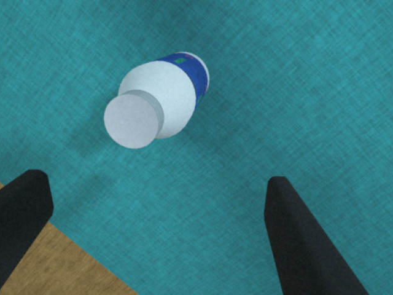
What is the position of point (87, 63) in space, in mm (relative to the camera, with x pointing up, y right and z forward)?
(86, -111, 319)

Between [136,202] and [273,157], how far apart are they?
167 mm

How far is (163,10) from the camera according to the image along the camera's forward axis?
29.1cm

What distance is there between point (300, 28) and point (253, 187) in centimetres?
16.5

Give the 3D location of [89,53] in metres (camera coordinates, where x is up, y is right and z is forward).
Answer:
(0.095, -0.108, 0.315)

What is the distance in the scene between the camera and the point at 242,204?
0.351m

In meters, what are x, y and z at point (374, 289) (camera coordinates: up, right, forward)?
(-0.167, 0.209, 0.366)

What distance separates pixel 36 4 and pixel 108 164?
0.177m

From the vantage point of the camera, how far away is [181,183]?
13.89 inches

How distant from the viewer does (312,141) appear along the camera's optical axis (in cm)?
31.4

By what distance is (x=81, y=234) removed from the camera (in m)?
0.399

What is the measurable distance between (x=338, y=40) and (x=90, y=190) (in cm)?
30.8

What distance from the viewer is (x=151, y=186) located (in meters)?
0.360

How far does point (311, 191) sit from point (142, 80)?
23.1 cm

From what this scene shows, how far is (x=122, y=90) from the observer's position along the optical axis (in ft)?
0.634

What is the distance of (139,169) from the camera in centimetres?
35.4

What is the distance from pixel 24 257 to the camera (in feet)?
4.787
